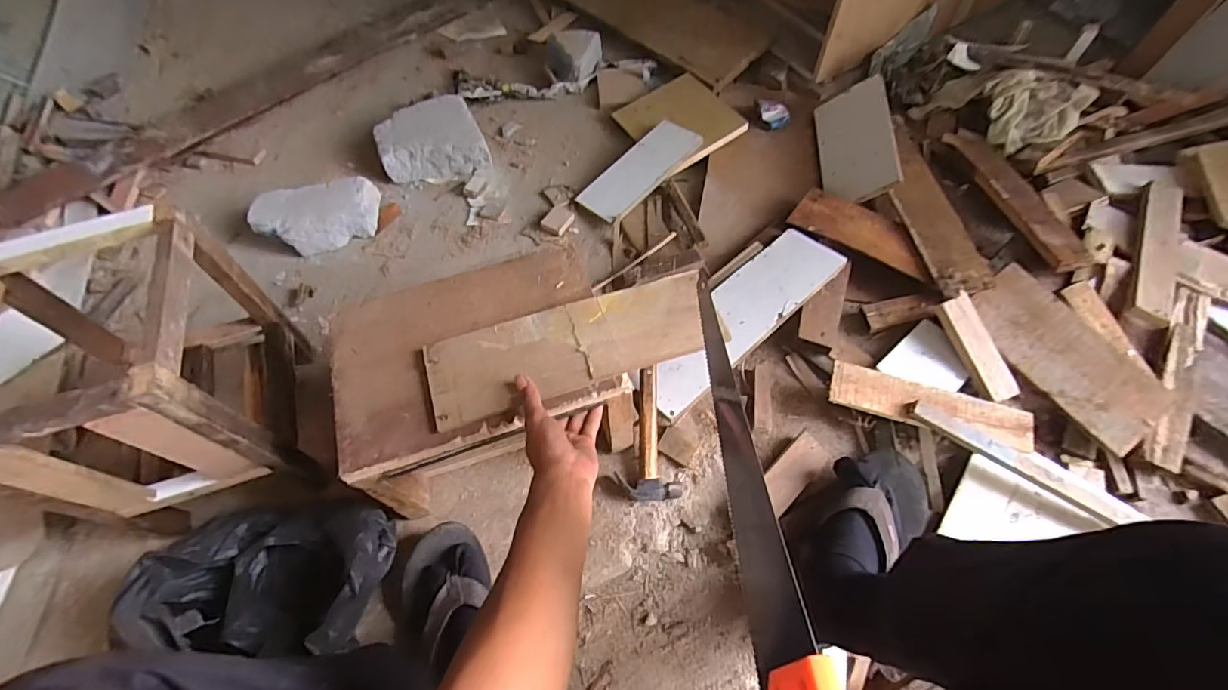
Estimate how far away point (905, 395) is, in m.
0.747
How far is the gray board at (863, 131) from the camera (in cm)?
100.9
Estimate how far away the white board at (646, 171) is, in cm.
103.5
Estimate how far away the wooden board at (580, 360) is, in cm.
61.2
